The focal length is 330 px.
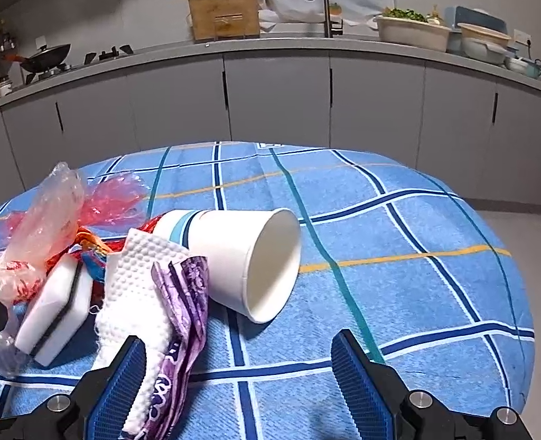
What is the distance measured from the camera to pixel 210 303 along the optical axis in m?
0.213

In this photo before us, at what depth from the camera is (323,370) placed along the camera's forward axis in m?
0.164

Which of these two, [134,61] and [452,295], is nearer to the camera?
[452,295]

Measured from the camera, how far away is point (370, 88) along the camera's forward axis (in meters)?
1.257

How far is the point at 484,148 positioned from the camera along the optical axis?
1346 mm

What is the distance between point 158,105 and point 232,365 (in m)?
1.360

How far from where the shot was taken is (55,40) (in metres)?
1.557

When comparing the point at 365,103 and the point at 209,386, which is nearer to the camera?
the point at 209,386

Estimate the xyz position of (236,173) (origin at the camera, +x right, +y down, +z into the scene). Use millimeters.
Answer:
(-40, -56, 391)

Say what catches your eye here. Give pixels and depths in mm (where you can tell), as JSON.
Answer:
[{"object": "tipped white paper cup", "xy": [260, 262]}, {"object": "paper towel", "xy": [139, 288], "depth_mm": 166}]

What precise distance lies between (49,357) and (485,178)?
1.815 meters

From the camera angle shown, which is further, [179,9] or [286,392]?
[179,9]

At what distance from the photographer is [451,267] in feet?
0.740

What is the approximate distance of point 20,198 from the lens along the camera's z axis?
370 mm

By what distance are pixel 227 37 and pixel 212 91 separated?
53.1 cm

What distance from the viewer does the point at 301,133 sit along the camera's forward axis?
1373mm

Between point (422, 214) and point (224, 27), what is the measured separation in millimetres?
1654

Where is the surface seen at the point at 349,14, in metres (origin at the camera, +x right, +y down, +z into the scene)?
(0.483, -1.194, 1.581)
